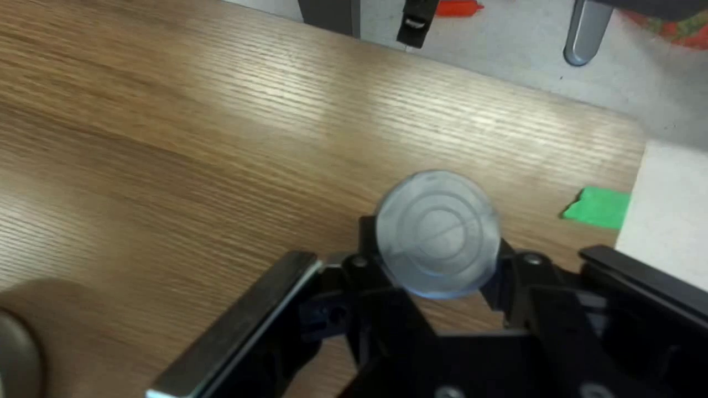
The tabletop seen at (265, 88) sits 28 cm from the camera.
The distance between the camera and point (463, 250) comes out to 14 cm.
Point (280, 128) lies at roughly 28 cm from the camera.
Checking point (65, 238) against point (568, 371), the farther from the camera turns out to be point (65, 238).
Seen from the camera, point (492, 136) lies at a depth of 28 cm.
